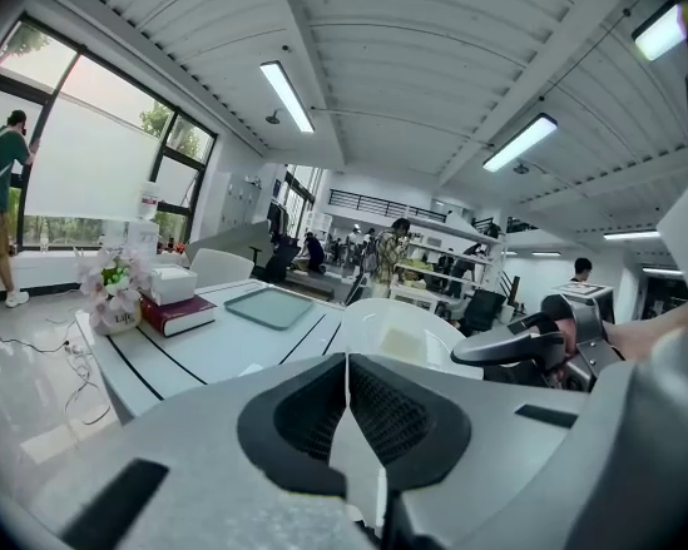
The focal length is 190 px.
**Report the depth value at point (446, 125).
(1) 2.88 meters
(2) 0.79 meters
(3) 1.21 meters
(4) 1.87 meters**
4

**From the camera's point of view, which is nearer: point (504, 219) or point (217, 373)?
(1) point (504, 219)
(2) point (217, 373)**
2

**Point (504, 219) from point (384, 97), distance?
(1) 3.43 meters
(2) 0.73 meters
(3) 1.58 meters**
1

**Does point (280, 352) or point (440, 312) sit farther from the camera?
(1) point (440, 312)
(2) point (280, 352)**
1

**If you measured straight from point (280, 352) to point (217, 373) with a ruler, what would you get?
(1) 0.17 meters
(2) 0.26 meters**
1

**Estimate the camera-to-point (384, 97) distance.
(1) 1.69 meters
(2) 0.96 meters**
1

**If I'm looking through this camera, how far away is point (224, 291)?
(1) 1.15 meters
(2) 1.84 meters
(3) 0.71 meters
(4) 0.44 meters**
3

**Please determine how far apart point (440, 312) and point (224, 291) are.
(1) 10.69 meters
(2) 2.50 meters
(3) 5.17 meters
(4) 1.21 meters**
2

